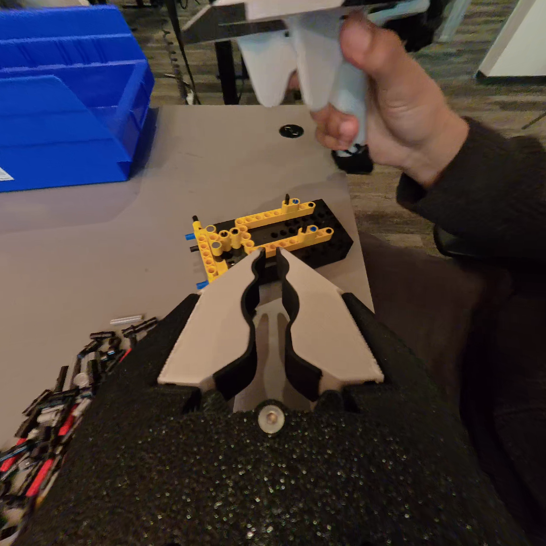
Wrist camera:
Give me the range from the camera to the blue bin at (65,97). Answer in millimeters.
The depth is 185 mm.

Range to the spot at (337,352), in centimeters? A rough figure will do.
Depth: 7 cm.

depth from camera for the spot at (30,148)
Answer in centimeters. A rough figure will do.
Close to 22 cm.

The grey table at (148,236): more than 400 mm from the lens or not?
nope

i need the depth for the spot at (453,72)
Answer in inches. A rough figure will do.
Around 86 in.

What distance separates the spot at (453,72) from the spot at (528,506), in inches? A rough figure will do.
Best guess: 129 in.

